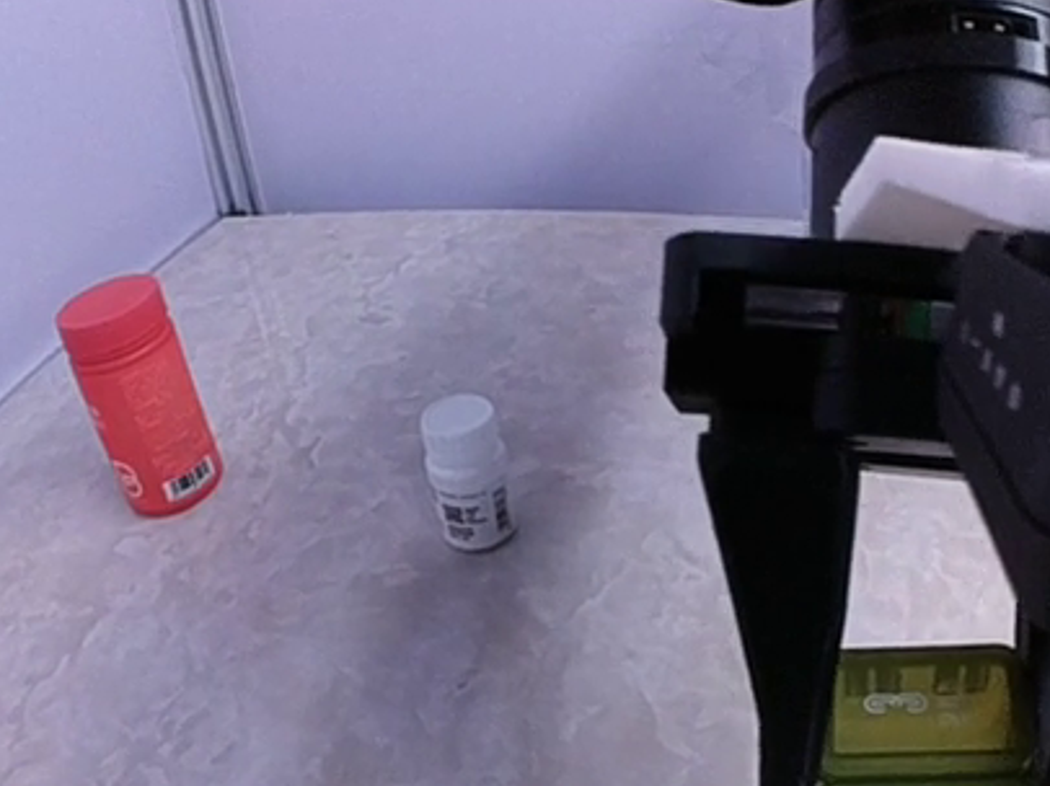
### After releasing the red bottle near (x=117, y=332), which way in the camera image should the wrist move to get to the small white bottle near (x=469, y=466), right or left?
Right.

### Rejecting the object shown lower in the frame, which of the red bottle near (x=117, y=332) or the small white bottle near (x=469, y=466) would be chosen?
The red bottle.

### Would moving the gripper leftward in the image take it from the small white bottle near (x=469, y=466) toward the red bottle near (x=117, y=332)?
Yes.

